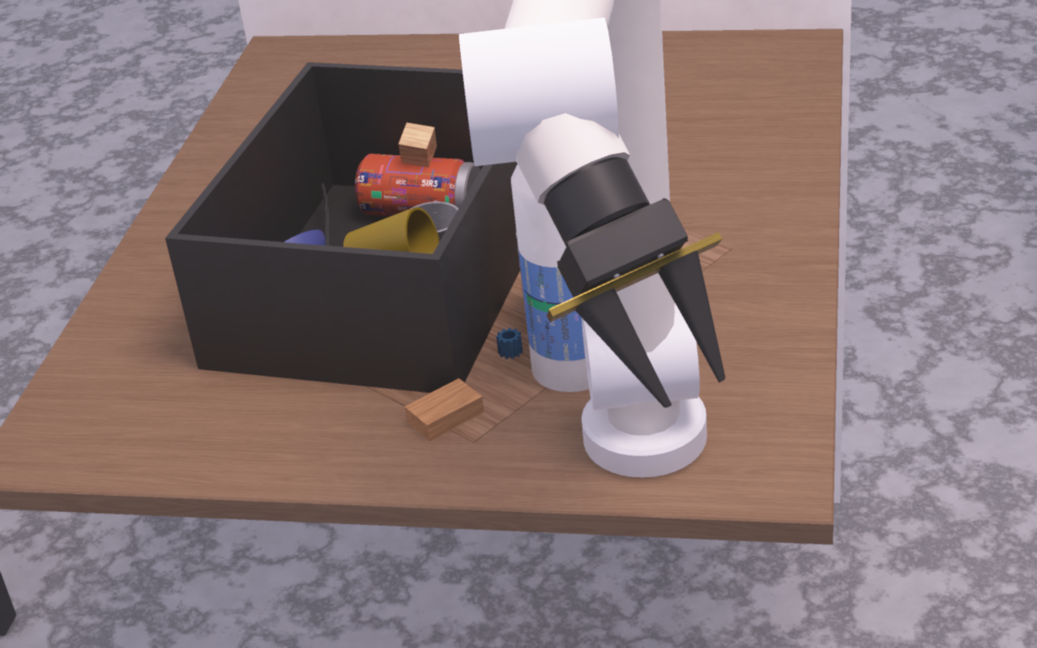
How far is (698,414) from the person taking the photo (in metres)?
1.648

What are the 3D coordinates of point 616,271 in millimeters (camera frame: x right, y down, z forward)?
(66, -35, 1128)

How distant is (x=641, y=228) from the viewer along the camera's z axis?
3.726ft

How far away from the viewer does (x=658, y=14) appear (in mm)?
1396

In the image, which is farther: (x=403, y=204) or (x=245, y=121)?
(x=245, y=121)

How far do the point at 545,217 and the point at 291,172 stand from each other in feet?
1.614

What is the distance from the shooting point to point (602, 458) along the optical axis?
1.635 meters

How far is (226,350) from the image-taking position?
71.56 inches

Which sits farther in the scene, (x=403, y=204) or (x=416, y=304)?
(x=403, y=204)

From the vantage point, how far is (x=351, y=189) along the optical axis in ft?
6.983

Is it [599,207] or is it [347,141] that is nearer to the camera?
[599,207]

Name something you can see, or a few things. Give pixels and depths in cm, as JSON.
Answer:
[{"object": "cube", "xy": [417, 145], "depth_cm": 198.4}, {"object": "gear", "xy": [509, 343], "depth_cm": 179.9}]

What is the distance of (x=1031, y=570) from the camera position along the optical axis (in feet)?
8.900

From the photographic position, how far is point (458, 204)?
1999mm

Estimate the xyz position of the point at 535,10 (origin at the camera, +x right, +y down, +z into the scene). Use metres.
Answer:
(0.012, -0.219, 1.179)

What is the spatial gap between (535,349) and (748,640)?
3.520ft

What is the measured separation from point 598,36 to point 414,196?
2.898 ft

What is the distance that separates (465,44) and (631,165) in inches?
13.36
